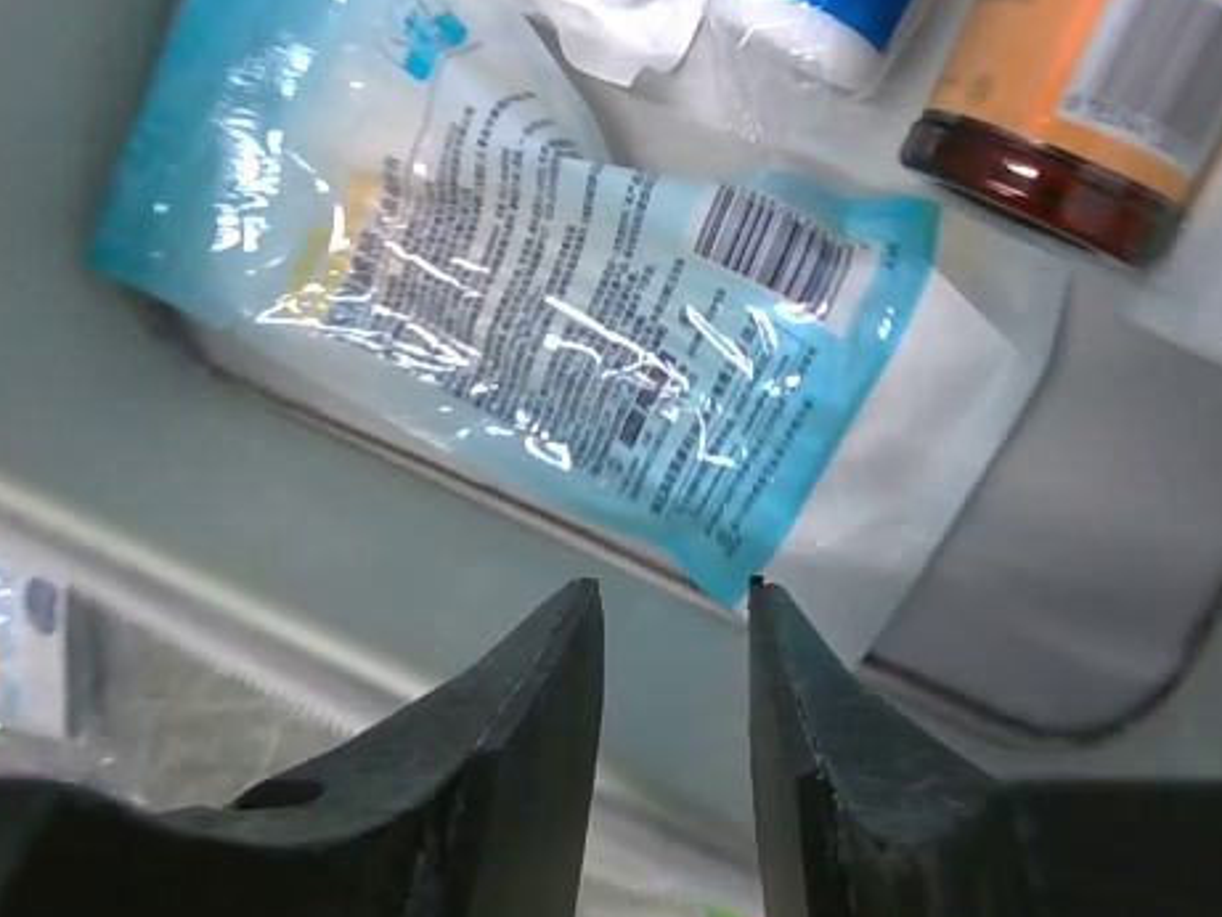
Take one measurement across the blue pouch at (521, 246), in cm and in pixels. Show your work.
True span ≈ 14.4 cm
Edge pixels: (171, 43), (842, 433)
Span in pixels = √((842 - 171)² + (433 - 43)²) = 776 px
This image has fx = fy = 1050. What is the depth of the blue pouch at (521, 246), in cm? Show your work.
Distance = focal length × true span / span in pixels = 1050 × 14.4 / 776 = 19.5 cm
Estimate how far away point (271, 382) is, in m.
0.229
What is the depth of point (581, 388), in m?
0.201
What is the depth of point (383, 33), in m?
0.187
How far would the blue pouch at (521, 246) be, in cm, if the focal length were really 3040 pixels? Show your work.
Distance = focal length × true span / span in pixels = 3040 × 14.4 / 776 = 56.4 cm
